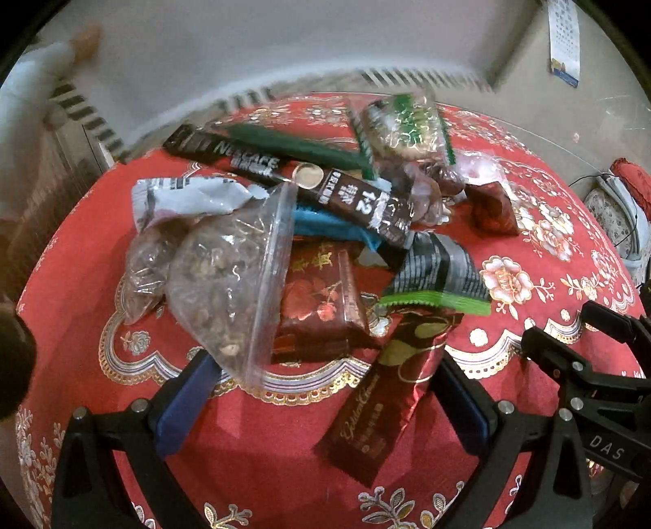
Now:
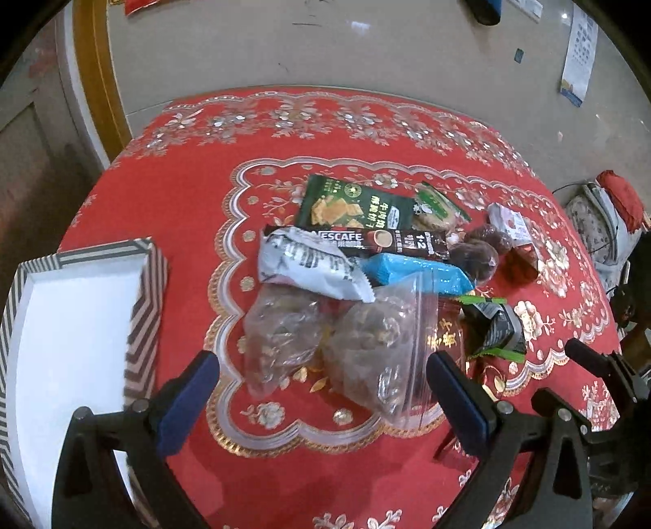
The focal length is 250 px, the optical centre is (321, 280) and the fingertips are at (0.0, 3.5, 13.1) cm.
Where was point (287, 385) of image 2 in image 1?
[158, 317]
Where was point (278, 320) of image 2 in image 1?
[138, 251]
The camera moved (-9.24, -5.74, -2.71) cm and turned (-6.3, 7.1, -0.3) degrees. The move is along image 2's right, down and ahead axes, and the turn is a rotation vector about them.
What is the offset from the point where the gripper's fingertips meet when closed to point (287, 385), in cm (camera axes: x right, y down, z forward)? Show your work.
In image 1: (158, 317)
Lens distortion: too large to triangulate
Estimated depth ≈ 14.4 cm
Right of the camera ≈ -2.1 cm
Down from the camera ≈ 6.5 cm
Offset = (right, down, depth) − fingertips = (-2.1, 6.5, 14.4) − (0.0, 3.5, 13.1) = (-2.1, 3.0, 1.3) cm
Would closing now pinch that exact spot? no
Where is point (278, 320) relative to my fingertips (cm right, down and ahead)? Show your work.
In image 1: (138, 251)
Lens distortion: too large to triangulate
Estimated depth ≈ 13.6 cm
Right of the camera = (x − centre x) × depth ÷ focal length = (278 − 321) × 13.6 ÷ 250 = -2.3 cm
Down from the camera = (y − centre y) × depth ÷ focal length = (320 − 280) × 13.6 ÷ 250 = 2.2 cm
Offset = (right, down, depth) − fingertips = (-2.3, 2.2, 13.6) − (0.0, 3.5, 13.1) = (-2.3, -1.3, 0.5) cm
Would closing now pinch that exact spot? maybe
